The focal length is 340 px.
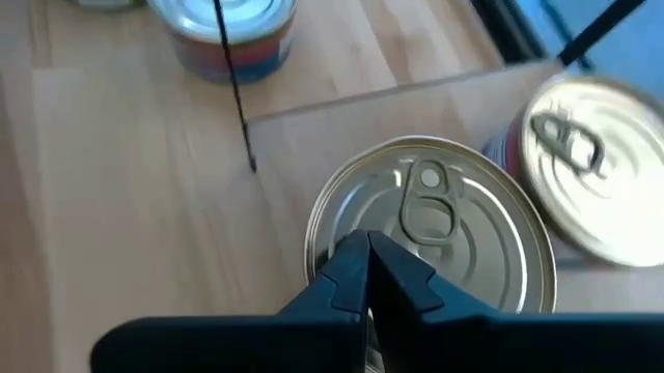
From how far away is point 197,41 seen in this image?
185 mm

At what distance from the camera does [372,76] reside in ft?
0.754

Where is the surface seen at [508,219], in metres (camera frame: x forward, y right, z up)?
(0.120, 0.061, -0.012)

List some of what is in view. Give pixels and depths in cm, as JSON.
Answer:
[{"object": "gold pull-tab tin", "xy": [431, 238], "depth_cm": 11.7}]

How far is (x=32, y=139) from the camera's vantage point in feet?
0.600

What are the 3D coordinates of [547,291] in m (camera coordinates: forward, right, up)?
(0.114, 0.071, -0.036)

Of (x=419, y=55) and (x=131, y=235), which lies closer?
(x=131, y=235)

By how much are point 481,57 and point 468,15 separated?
41 millimetres

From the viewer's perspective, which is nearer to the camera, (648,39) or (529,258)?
(529,258)

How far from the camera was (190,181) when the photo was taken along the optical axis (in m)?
0.189

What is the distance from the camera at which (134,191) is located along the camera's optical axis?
0.183 metres

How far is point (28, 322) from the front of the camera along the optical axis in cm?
15.7

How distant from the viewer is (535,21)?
252 mm

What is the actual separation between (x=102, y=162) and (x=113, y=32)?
0.292 ft

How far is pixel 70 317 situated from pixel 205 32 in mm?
158

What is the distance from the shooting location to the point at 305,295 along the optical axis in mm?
65

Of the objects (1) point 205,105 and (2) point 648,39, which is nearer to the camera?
(1) point 205,105

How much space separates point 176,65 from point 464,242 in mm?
198
